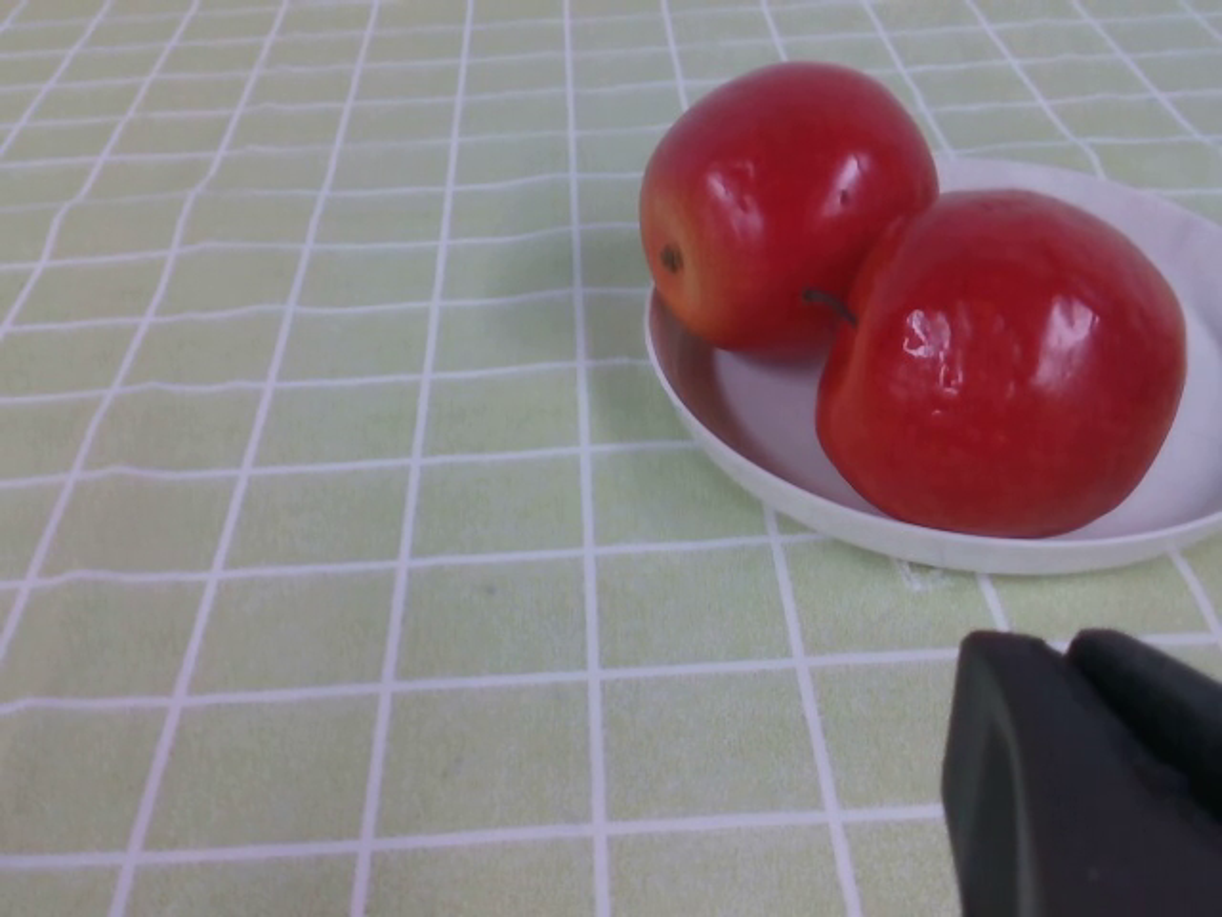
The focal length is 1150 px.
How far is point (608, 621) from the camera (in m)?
0.279
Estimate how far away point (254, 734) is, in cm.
26.1
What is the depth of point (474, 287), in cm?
39.2
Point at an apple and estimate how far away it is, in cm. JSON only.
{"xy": [1003, 383], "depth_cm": 24.4}
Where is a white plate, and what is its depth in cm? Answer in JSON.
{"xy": [749, 411], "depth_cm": 33.0}
